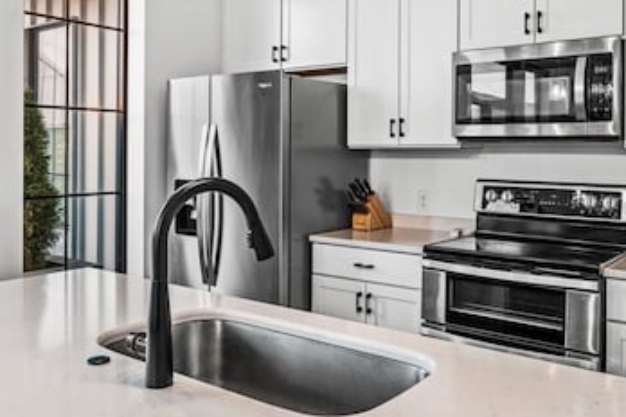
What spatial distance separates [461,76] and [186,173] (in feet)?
5.09

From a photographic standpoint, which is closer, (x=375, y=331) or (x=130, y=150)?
(x=375, y=331)

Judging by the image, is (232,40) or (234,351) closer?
(234,351)

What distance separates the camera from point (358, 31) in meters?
3.53

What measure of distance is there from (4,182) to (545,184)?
8.20ft

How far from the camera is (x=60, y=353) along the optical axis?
4.95ft

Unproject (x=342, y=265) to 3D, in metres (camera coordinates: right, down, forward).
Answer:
(0.14, 0.27, 3.36)

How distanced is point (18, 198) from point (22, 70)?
59 centimetres

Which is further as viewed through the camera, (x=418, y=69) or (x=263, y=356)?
(x=418, y=69)

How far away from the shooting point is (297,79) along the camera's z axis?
3.34 metres

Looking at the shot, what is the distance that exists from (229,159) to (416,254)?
1.07m

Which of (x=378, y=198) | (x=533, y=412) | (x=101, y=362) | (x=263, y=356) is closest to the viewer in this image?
(x=533, y=412)

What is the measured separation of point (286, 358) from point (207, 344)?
24 cm

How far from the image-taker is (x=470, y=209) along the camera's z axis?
3544mm

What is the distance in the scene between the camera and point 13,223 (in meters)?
3.17

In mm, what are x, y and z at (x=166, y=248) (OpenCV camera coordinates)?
(-283, 76, 1338)

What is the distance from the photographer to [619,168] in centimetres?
308

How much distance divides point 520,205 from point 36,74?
8.10ft

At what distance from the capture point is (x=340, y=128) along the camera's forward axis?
363 cm

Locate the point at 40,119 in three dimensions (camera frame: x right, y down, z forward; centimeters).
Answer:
(-136, -45, 341)

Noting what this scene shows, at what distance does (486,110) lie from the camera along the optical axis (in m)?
3.08

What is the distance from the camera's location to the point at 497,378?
1334 millimetres

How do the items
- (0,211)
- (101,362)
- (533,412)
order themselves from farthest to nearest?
(0,211)
(101,362)
(533,412)
